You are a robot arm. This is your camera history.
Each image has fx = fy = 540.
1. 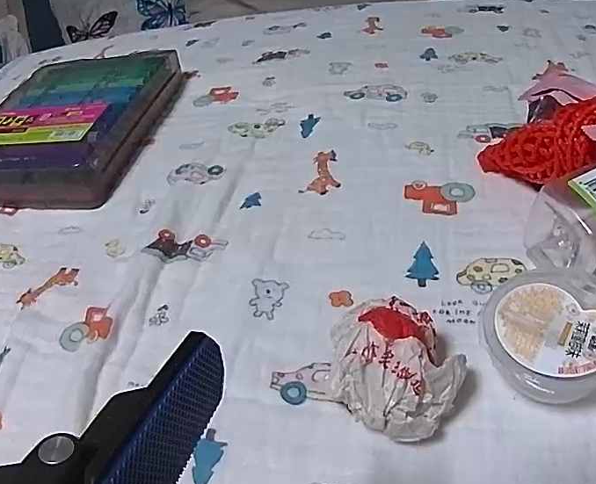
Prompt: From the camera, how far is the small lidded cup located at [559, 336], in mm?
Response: 207

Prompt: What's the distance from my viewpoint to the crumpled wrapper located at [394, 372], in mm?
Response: 206

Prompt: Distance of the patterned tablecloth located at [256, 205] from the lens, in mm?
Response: 369

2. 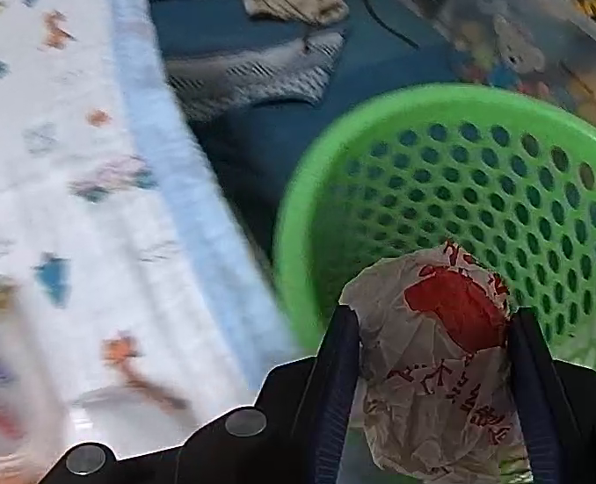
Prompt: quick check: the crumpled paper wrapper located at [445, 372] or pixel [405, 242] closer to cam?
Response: crumpled paper wrapper located at [445, 372]

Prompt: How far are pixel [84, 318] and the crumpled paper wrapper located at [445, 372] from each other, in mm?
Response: 189

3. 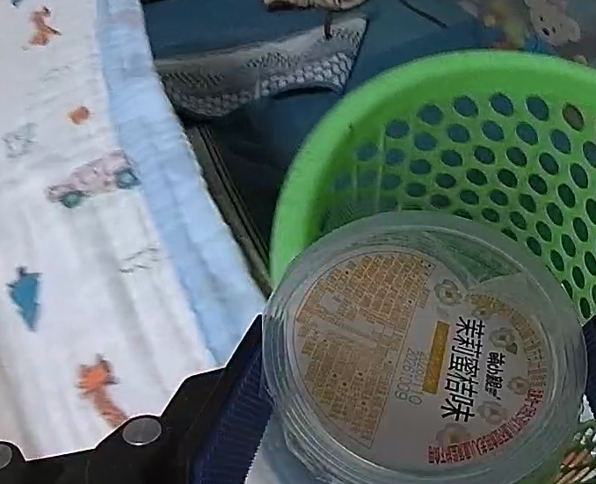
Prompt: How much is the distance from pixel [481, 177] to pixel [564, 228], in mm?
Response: 75

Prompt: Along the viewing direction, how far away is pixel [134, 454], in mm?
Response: 79

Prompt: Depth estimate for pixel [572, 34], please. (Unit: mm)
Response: 568

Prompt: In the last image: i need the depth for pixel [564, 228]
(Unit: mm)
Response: 343

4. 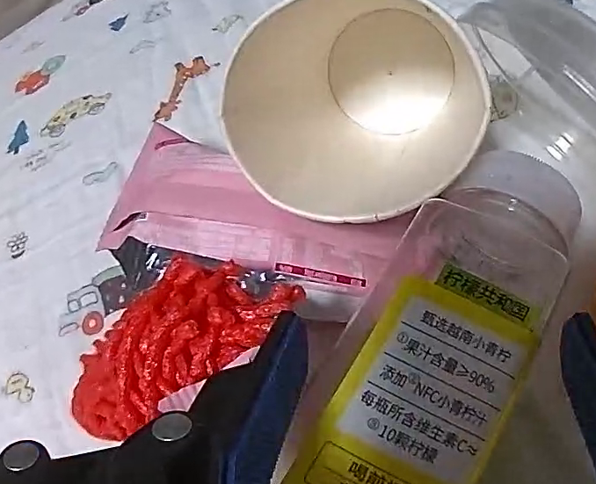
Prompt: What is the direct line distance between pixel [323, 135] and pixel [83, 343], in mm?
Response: 131

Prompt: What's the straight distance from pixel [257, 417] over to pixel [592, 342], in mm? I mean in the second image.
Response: 363

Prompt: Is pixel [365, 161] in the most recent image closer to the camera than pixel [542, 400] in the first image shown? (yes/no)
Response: Yes.

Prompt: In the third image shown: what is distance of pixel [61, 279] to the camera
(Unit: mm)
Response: 225

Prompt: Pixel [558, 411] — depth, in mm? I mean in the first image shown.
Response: 213

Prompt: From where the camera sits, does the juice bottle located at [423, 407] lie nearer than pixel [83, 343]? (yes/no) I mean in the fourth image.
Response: Yes.

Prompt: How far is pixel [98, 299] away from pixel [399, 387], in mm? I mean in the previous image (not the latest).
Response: 152

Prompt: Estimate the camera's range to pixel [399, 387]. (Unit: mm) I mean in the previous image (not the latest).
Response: 109

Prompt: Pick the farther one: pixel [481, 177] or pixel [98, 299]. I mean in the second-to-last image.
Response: pixel [481, 177]

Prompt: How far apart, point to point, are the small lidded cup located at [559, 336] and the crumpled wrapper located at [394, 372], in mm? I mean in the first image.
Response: 72

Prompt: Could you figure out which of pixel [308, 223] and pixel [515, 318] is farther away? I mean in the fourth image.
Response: pixel [308, 223]

